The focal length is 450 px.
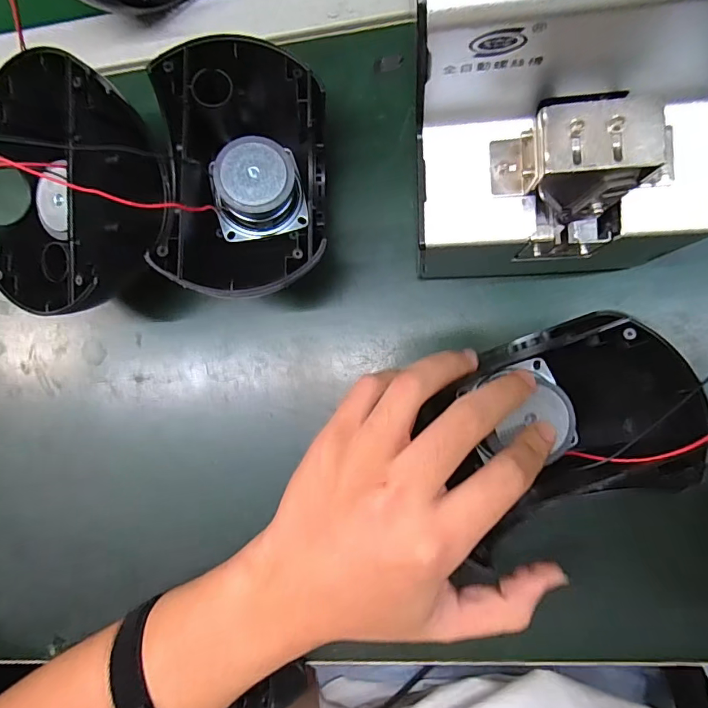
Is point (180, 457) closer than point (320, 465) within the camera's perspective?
No

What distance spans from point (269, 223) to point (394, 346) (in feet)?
0.341

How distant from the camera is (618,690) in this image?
0.361m

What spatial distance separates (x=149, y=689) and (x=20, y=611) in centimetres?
15.4

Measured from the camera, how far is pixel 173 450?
11.76 inches

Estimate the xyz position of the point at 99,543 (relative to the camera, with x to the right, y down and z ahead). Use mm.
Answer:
(-173, 129, 305)

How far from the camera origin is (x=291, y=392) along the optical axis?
0.937 ft

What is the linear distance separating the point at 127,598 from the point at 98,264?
0.220 m

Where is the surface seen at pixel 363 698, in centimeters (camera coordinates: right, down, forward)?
(0.9, 31.3, 40.8)

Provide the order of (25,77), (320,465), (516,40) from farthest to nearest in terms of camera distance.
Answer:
(25,77), (320,465), (516,40)

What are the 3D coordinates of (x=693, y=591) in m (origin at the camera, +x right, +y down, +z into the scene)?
(0.192, 0.135, 0.255)

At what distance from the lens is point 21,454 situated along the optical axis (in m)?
0.308

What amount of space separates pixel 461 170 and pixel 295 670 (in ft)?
0.954

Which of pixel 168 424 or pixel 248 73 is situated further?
pixel 168 424

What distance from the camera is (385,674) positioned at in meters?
0.405

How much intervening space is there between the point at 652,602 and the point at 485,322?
18.7 centimetres

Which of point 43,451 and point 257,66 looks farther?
point 43,451

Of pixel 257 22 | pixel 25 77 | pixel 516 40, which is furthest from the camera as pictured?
pixel 257 22

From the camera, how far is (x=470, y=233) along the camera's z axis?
0.654ft

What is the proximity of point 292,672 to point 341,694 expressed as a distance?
20.8 centimetres

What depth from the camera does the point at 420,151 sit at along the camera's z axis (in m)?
0.201

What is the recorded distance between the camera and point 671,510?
261mm

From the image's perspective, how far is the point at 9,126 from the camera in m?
0.249
